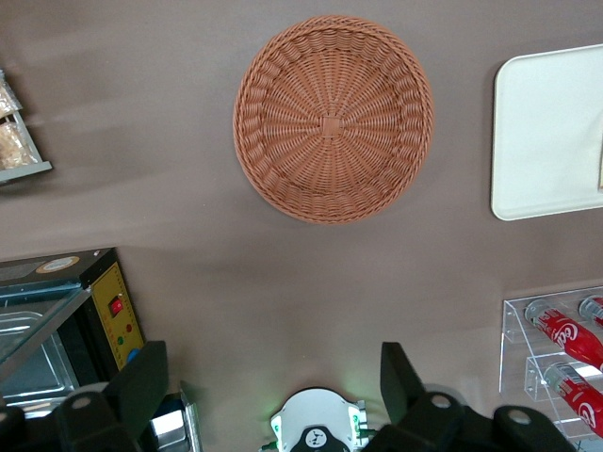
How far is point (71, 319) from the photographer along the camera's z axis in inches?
20.92

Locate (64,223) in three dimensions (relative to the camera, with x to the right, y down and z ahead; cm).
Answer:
(-41.0, -1.2, 62.1)

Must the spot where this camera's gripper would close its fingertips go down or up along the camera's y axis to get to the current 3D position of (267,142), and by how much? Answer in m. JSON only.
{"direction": "up", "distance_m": 0.192}

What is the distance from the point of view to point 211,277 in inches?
26.21

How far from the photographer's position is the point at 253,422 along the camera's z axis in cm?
78.3

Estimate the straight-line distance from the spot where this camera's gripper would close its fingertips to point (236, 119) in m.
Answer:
0.427

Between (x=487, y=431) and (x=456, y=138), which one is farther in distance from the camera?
(x=456, y=138)

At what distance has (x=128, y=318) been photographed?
642 millimetres

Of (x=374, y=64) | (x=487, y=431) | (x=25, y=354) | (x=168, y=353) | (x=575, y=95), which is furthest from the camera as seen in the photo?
(x=168, y=353)

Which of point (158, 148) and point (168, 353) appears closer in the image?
point (158, 148)

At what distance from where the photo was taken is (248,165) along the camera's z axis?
1.804ft

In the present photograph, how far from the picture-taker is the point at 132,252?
0.644 m

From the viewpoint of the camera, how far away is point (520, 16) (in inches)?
21.42

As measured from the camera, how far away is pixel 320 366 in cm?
74.1

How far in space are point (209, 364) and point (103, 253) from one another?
0.985ft

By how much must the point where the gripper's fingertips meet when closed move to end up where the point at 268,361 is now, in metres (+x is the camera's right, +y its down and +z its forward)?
(-0.060, 0.209, 0.568)

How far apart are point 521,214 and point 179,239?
60.7 cm

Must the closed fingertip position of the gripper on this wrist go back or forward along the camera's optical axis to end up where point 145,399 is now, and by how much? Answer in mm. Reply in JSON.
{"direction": "back", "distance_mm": 36}

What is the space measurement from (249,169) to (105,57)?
270 mm

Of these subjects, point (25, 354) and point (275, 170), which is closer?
point (25, 354)

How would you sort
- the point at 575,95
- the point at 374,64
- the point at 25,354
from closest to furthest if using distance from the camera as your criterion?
1. the point at 25,354
2. the point at 374,64
3. the point at 575,95

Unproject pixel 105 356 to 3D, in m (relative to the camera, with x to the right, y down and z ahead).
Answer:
(-0.309, 0.196, 0.567)

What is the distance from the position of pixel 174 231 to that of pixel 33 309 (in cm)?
22.7

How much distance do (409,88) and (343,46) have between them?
114 millimetres

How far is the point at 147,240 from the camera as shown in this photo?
637mm

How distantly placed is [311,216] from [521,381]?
23.67 inches

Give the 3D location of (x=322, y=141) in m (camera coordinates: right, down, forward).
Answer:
(0.030, -0.142, 0.582)
